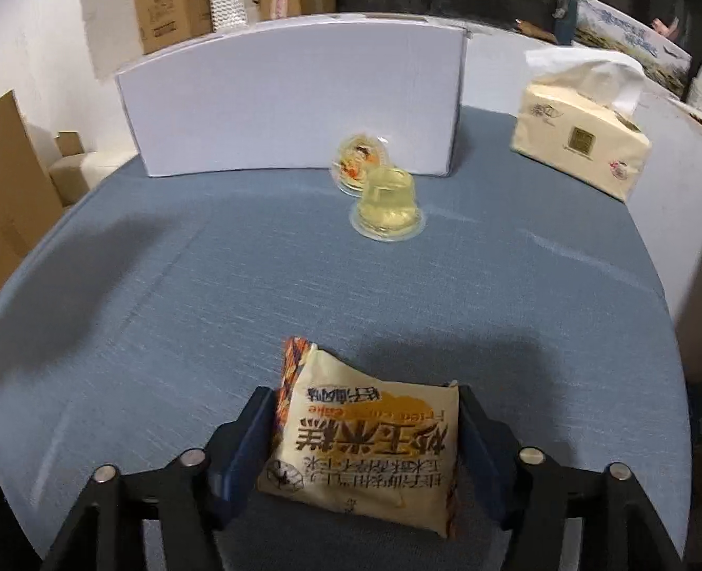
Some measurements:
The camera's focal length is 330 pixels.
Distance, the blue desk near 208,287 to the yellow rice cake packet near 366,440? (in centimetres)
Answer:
approx. 12.3 centimetres
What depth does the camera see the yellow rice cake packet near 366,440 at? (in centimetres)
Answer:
approx. 9.2 centimetres
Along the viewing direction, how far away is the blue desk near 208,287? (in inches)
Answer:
approx. 6.6 inches
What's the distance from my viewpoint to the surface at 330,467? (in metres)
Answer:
approx. 0.088 metres
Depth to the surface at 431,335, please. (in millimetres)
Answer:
approx. 144 millimetres
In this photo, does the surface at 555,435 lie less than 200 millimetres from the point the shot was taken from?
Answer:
yes
